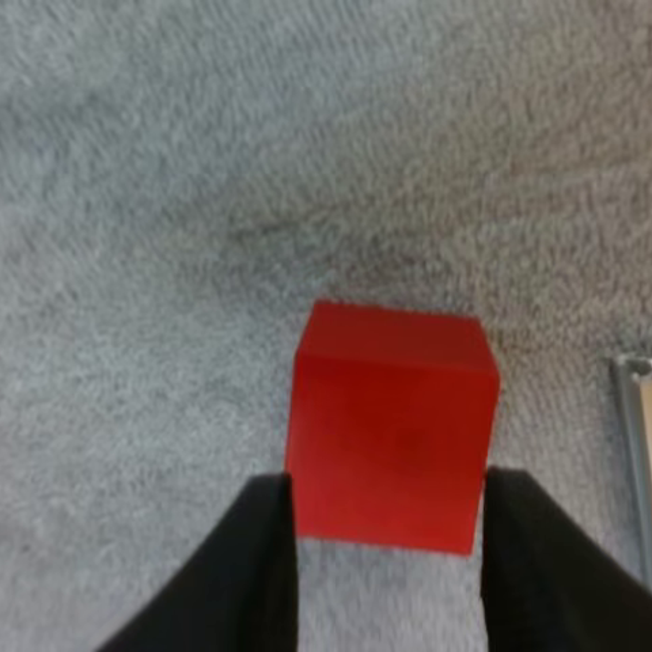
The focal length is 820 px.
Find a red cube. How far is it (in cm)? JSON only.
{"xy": [394, 400], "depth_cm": 16.1}
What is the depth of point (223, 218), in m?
0.19
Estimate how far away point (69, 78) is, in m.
0.18
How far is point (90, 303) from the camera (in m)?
0.20
